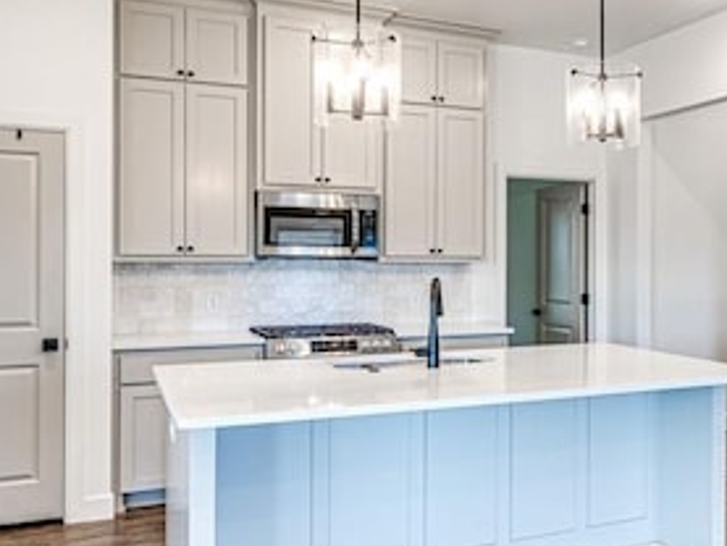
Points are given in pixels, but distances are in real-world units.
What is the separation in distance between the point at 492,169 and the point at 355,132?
1.10 meters

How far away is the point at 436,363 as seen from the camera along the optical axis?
3.55m

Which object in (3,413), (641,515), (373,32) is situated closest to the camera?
(373,32)

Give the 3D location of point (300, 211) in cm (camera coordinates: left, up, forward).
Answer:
(35, 37, 546)

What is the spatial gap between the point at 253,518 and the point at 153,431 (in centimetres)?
186

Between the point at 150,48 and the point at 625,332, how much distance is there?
3.75m

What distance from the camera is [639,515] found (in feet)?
12.4

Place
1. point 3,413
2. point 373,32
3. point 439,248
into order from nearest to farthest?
point 373,32 → point 3,413 → point 439,248

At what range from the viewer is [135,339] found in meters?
5.12

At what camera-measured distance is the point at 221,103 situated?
5363mm

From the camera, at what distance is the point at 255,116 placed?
17.6ft

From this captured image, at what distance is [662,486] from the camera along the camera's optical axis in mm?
3750

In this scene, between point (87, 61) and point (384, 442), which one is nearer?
point (384, 442)

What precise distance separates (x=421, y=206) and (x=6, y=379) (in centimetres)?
251

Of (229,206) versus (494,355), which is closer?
(494,355)

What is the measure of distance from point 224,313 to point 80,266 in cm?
110

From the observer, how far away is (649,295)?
6.17m

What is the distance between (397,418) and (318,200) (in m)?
2.35

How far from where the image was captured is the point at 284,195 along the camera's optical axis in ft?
17.8

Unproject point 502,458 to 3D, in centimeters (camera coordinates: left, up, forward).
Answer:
(-58, -76, 354)

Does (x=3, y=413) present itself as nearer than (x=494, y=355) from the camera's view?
No

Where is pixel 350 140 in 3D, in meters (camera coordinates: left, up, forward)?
(0.05, 0.82, 5.53)

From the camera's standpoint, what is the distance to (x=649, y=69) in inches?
232
